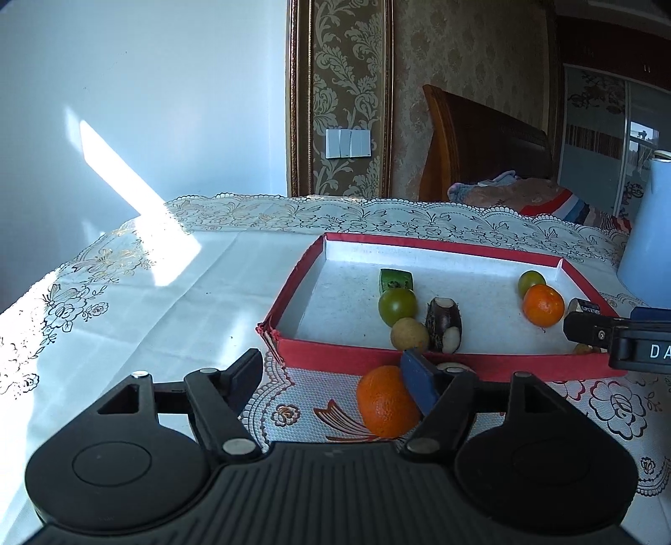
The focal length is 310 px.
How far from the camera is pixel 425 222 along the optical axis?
0.515 metres

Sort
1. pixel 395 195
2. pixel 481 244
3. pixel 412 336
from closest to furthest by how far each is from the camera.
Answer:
pixel 412 336 < pixel 481 244 < pixel 395 195

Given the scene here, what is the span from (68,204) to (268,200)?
20.93 inches

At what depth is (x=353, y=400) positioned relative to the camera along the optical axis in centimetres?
19.5

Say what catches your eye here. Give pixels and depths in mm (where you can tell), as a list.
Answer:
- tan ball (409, 334): 220 mm
- red-rimmed tray (335, 350): 195 mm
- lace tablecloth (146, 302)
- dark chestnut (443, 324): 214 mm

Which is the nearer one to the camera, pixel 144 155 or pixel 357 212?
pixel 357 212

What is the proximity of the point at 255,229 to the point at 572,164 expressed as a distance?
3590 mm

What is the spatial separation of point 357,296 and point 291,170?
61.1cm

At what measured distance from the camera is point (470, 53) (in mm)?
1137

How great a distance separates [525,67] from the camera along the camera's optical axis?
1.510 meters

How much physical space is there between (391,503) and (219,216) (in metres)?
0.552

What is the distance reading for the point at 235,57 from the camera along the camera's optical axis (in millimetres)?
639

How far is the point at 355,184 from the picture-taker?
98.2 cm

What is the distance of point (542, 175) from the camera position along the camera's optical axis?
189.1 centimetres

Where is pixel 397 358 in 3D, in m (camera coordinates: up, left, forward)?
(-0.050, -0.042, 0.192)

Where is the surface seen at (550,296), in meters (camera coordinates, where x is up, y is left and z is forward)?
(-0.017, -0.205, 0.242)

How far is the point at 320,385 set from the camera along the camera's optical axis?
0.206m
